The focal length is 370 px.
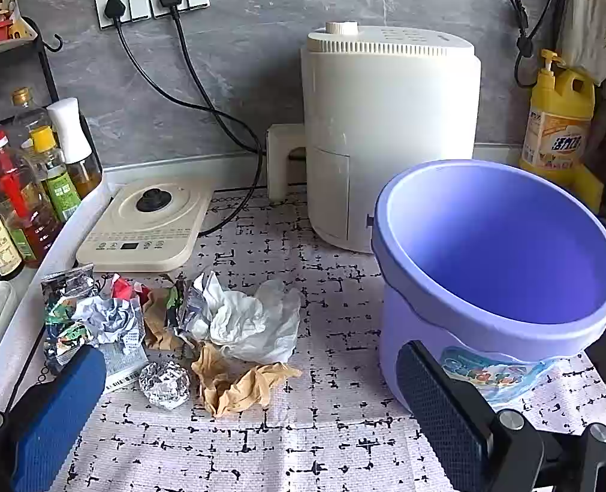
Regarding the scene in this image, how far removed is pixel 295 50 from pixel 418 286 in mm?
449

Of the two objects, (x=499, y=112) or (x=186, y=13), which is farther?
(x=499, y=112)

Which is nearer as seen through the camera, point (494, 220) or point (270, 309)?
point (494, 220)

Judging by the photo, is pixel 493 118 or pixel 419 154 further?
pixel 493 118

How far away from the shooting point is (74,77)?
1.582 feet

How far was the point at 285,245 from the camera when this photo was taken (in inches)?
19.15

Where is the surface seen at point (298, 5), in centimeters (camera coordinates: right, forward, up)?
(0.6, 45.9, 35.2)

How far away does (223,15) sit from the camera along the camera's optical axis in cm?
45.9

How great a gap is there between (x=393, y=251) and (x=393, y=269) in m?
0.010

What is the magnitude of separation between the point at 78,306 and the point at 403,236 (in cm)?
30.1

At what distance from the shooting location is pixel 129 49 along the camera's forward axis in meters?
0.470

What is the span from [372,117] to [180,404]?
0.332m

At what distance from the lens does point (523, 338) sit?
0.527ft

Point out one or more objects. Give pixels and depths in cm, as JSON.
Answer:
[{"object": "cream air fryer", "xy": [386, 132], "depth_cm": 35.3}, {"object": "purple bucket", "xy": [495, 270], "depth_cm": 33.4}, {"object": "foil ball", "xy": [162, 383], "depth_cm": 28.8}, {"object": "yellow detergent bottle", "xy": [554, 121], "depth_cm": 50.1}, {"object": "white mat", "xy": [249, 476], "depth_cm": 25.6}]

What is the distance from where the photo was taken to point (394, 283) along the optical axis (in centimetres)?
21.3

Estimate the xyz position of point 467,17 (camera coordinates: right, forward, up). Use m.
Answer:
(0.282, 0.469, 0.360)

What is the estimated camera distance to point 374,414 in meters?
0.299

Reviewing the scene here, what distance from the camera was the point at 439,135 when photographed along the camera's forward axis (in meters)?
0.350
